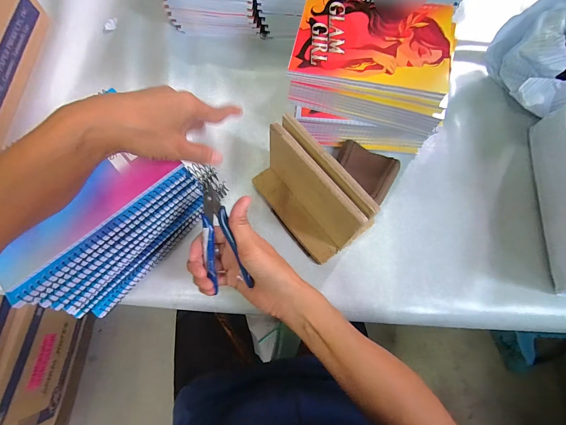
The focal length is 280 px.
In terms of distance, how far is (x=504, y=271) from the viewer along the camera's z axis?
0.395 meters

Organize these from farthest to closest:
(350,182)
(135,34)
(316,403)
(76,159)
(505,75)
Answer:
(135,34), (505,75), (316,403), (350,182), (76,159)

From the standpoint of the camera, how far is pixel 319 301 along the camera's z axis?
0.981ft

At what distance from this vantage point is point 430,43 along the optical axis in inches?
14.68

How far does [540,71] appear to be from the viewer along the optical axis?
1.436 feet

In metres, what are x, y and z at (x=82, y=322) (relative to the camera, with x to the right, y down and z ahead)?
(-0.719, 0.395, 1.011)

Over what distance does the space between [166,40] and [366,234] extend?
497mm

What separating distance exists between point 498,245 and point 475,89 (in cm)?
27.3

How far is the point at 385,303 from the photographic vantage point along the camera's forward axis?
37.5 cm

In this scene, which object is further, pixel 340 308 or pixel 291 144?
pixel 340 308

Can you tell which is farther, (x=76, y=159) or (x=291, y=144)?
(x=291, y=144)

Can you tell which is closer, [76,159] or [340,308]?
[76,159]

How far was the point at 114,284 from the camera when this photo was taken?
33.7cm

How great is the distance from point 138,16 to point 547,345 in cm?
159.2

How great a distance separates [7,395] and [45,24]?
2.894 feet

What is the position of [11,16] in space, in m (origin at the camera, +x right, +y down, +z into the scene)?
(-0.444, -0.319, 0.452)

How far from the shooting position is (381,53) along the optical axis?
1.205ft

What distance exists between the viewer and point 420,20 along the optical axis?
38.5cm

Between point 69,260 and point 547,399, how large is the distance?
150.8 cm

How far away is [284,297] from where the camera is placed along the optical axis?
0.288m

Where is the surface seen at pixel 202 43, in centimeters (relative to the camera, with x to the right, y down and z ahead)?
(-15.3, -31.7, 52.9)

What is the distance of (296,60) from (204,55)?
246 mm

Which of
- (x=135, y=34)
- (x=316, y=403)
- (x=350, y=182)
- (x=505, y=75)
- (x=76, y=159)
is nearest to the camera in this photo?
(x=76, y=159)
